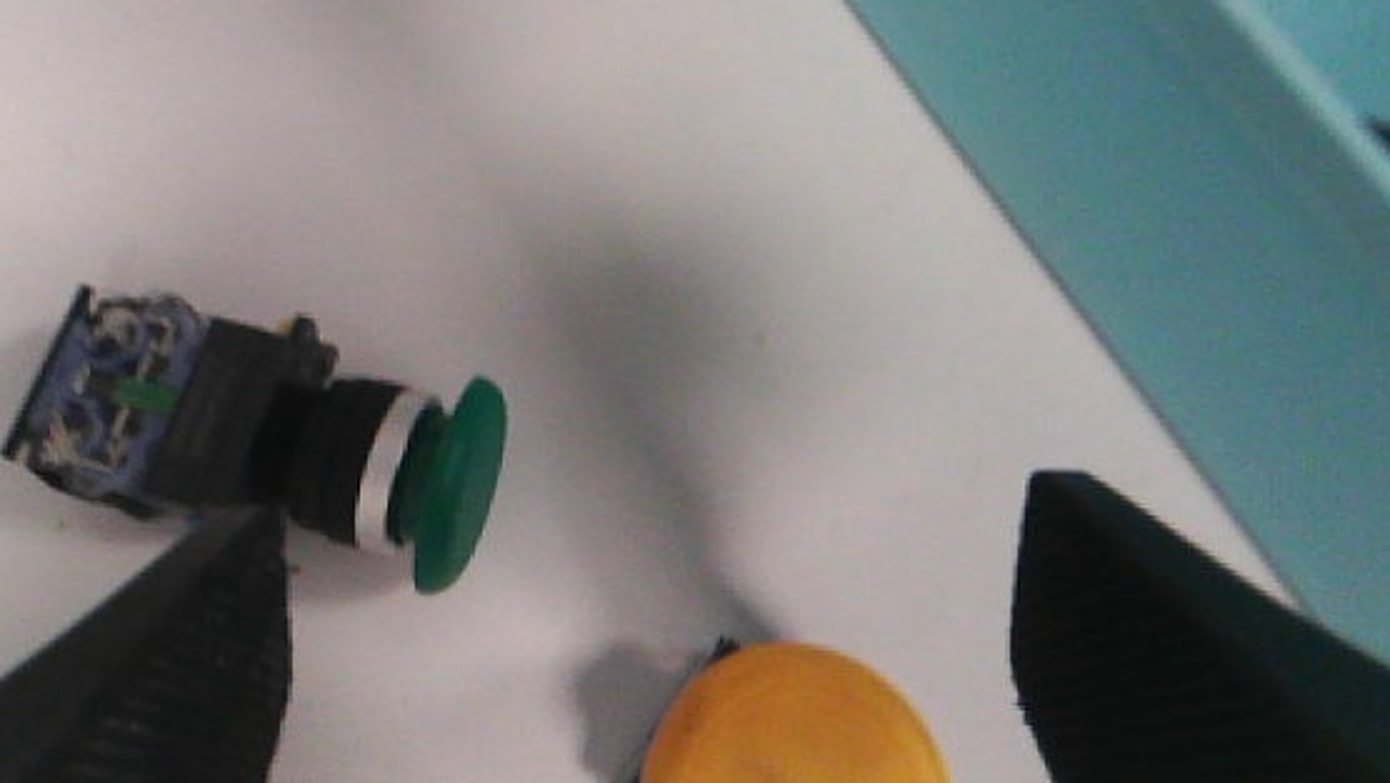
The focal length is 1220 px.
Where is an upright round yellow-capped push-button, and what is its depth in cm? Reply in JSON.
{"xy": [798, 766], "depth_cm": 14.9}
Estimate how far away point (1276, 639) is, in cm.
7.8
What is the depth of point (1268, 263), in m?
0.194
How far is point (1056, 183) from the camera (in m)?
0.244
